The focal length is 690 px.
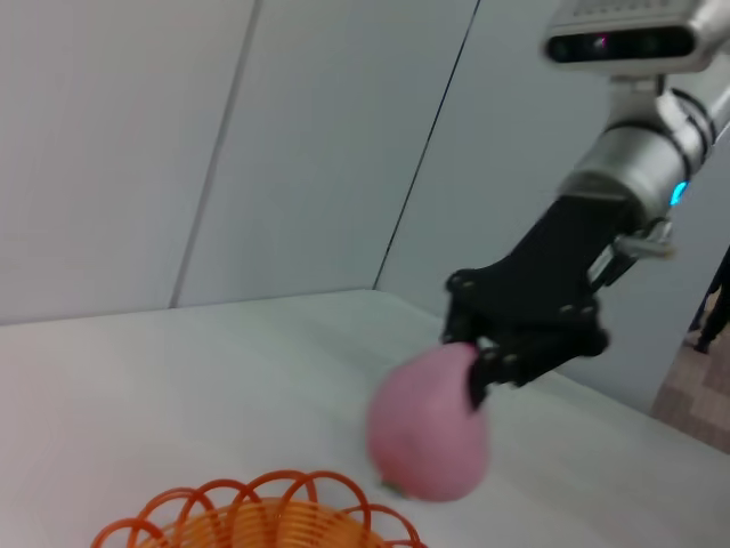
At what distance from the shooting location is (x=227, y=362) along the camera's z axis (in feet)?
1.78

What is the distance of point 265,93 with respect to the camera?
593 mm

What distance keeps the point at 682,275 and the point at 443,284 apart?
27.4 cm

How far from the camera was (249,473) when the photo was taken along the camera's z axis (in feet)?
1.33

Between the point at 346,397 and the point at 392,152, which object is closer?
the point at 346,397

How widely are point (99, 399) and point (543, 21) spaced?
64.1cm

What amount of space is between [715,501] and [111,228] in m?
0.55

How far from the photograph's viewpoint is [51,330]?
494mm

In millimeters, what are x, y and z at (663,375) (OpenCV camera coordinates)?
(340, 109, 780)

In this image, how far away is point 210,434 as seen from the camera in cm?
43.1

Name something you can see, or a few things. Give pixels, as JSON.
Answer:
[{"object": "peach", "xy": [428, 424]}]

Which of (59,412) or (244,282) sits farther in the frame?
(244,282)

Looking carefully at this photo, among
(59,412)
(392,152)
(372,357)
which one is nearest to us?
(59,412)

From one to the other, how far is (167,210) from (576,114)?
483 millimetres

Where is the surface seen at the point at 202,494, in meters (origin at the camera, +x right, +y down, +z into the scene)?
(-0.067, 0.094, 0.302)

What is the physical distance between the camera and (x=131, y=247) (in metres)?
0.54

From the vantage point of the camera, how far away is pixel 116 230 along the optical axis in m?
0.52

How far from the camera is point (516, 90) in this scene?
823 millimetres
